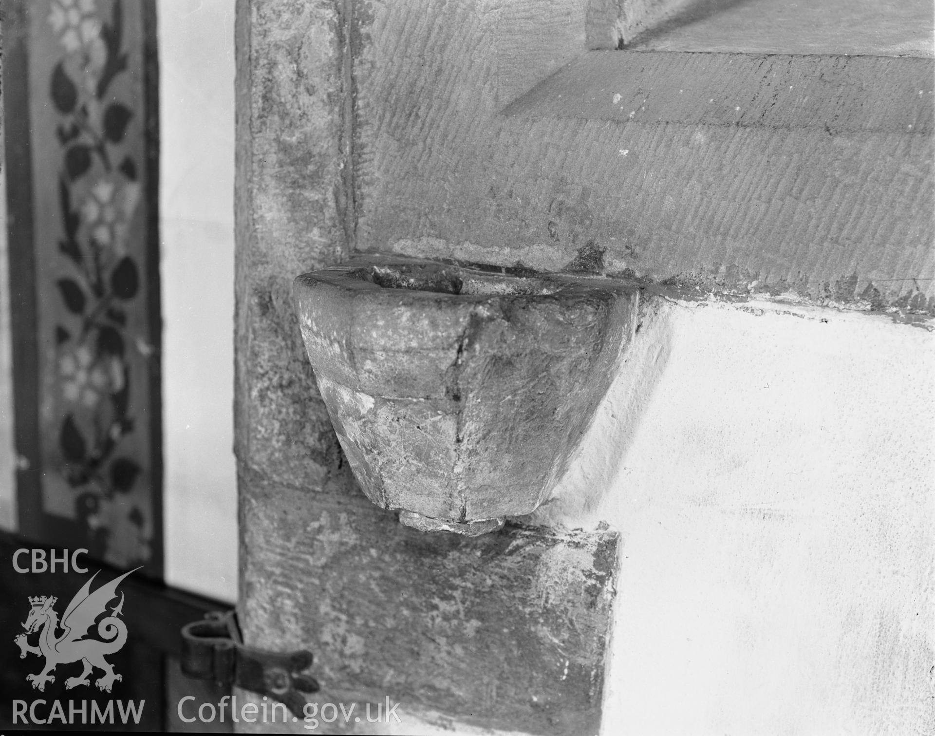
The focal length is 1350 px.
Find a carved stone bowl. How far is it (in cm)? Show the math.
Location: (459, 380)
Edges: (313, 368), (607, 385)
Size in the image = sqrt((607 - 313)**2 + (385 - 368)**2) = 294 px
Physical size ~ 23.5 cm
Distance = focal length * physical size / size in the image = 1350 * 23.5 / 294 = 107.9 cm
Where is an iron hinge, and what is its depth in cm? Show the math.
Location: (244, 661)
Edges: (181, 634), (317, 691)
Size in the image = sqrt((317 - 181)**2 + (691 - 634)**2) = 147 px
Physical size ~ 14.4 cm
Distance = focal length * physical size / size in the image = 1350 * 14.4 / 147 = 132.2 cm
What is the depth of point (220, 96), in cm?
147.9
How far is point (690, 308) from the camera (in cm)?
110.7
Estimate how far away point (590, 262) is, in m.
1.12
